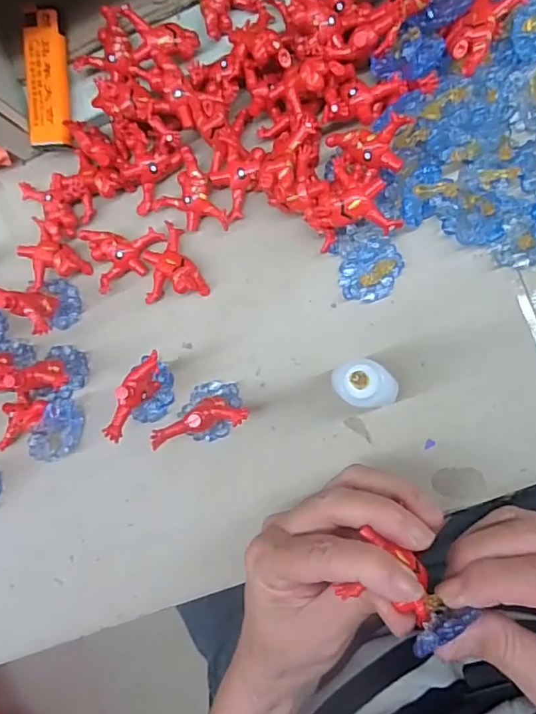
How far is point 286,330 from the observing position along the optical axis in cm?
31.1

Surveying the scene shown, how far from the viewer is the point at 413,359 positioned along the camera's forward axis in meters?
0.294

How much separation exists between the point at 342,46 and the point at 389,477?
231mm

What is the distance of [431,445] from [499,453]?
3.6cm

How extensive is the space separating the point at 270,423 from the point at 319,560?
0.109 metres

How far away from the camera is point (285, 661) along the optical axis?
0.239 meters

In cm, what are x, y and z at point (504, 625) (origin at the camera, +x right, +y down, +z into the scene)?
(9.2, 10.5, 20.1)

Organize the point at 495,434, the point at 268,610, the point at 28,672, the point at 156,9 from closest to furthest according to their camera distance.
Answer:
the point at 268,610
the point at 495,434
the point at 156,9
the point at 28,672

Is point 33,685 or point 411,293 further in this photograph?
point 33,685

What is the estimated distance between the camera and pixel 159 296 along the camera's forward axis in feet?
1.063

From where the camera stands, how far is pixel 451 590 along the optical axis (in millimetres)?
199

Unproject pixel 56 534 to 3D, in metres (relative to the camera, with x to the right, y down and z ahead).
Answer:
(-0.130, 0.110, 0.332)

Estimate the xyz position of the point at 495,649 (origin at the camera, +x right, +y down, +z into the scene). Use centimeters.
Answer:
(8.8, 11.3, 19.9)

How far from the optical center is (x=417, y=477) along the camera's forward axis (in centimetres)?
29.0

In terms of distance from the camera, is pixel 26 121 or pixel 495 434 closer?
pixel 495 434

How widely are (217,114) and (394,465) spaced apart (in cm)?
22.1

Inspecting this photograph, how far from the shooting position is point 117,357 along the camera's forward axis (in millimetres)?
333

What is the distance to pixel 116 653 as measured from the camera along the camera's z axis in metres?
1.173

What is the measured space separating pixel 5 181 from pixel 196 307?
0.514ft

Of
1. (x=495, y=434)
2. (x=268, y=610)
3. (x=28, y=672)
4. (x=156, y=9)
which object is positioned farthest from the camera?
(x=28, y=672)

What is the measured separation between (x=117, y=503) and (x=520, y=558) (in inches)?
8.99

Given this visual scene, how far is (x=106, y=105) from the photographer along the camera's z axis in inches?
11.74

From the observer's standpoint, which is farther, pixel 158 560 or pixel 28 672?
pixel 28 672
